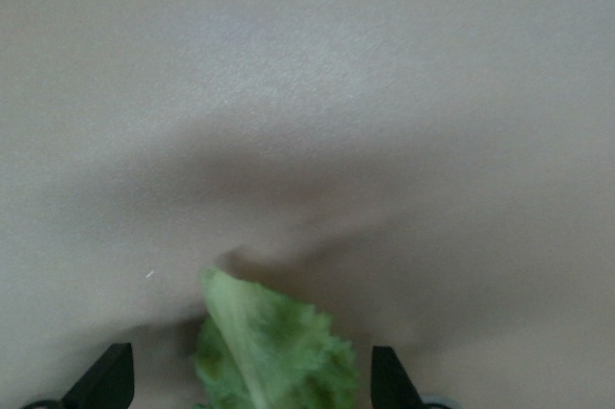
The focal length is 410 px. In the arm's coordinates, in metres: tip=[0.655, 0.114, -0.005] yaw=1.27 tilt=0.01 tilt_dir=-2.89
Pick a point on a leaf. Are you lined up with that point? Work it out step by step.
Leaf: at (270, 376)
Spot straight below the gripper: (256, 356)
Gap right in the picture ≈ 0.006 m
Gap up in the picture ≈ 0.001 m
Picture right, in the arm's axes = (cos(yaw), sin(yaw)) = (cos(1.27), sin(1.27)) = (0.296, 0.955)
Picture up, in the arm's axes = (-sin(yaw), cos(yaw)) = (-0.955, 0.296)
Move = gap right * picture right + gap up * picture up = 0.006 * (0.296, 0.955) + 0.001 * (-0.955, 0.296) = (0.001, 0.006) m
Target = tip + move = (0.655, 0.114) + (0.001, 0.006) = (0.656, 0.120) m
Length of the move = sqrt(0.001^2 + 0.006^2) = 0.006 m
Lined up (within 0.02 m)? 0.006 < 0.02, so yes
